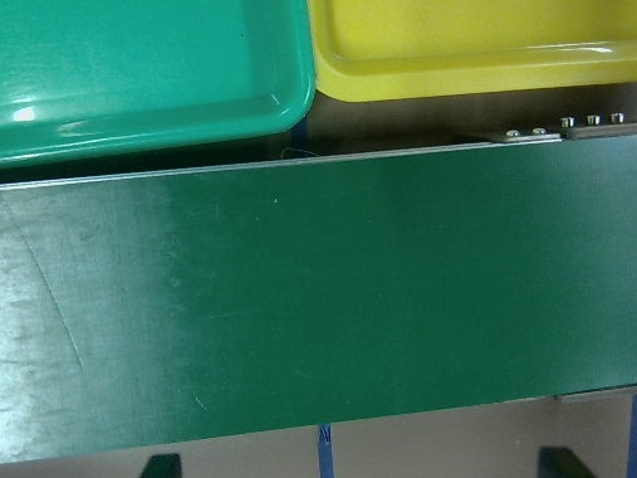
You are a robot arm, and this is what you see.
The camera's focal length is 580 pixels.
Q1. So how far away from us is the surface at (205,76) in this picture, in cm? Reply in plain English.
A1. The surface at (205,76) sits 34.2 cm from the camera.

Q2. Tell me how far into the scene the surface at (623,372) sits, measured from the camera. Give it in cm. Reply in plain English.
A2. Looking through the camera, the surface at (623,372) is about 34.5 cm away.

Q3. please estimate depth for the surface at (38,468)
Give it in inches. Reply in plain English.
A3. The distance from the camera to the surface at (38,468) is 15.6 in.

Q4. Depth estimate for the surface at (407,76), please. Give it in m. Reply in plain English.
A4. In camera coordinates, the surface at (407,76) has a depth of 0.332 m.

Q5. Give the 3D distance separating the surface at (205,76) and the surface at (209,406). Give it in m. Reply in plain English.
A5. Measured in 3D, the distance from the surface at (205,76) to the surface at (209,406) is 0.189 m.

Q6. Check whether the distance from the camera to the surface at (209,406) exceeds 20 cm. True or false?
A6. true

